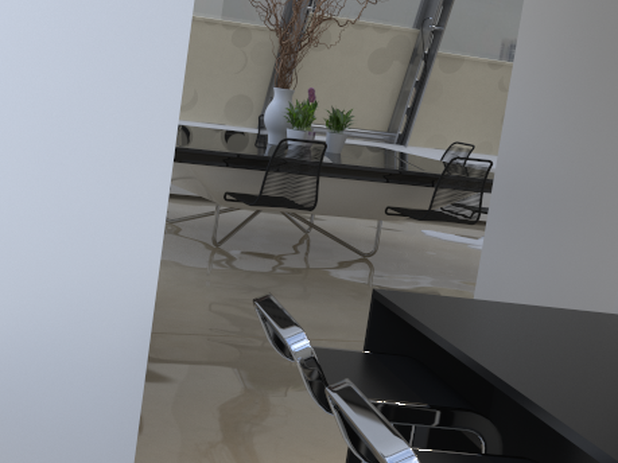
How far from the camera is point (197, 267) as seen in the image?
25.4ft

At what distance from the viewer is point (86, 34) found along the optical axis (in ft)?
9.75

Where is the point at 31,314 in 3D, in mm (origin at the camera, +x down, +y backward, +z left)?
(216, -3054, 721)

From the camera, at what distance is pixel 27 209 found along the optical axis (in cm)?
301

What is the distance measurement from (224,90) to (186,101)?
0.39 metres

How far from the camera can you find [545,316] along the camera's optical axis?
108 inches

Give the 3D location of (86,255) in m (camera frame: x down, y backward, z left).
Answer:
(0.06, -3.06, 0.58)

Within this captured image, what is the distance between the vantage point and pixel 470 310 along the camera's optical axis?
2.67 m

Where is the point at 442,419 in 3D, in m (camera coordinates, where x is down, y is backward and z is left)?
(0.35, -2.26, -0.25)

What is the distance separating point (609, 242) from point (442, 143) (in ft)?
25.9

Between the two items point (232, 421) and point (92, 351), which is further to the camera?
point (232, 421)

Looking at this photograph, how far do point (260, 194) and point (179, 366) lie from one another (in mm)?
2647

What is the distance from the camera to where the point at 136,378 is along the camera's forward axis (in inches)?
124

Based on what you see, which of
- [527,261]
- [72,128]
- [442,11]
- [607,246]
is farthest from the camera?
[442,11]

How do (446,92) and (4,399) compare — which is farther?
(446,92)

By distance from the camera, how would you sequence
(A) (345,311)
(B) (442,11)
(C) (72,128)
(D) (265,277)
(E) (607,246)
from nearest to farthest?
(C) (72,128) < (E) (607,246) < (A) (345,311) < (D) (265,277) < (B) (442,11)

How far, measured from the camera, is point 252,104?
11.9 metres

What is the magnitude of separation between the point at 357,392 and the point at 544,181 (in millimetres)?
4237

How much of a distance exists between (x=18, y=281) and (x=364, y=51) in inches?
370

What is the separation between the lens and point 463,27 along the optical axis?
12.5 meters

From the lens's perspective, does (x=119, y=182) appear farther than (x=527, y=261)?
No

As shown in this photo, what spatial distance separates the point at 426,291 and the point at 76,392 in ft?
17.1

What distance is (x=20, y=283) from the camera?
3.04 meters
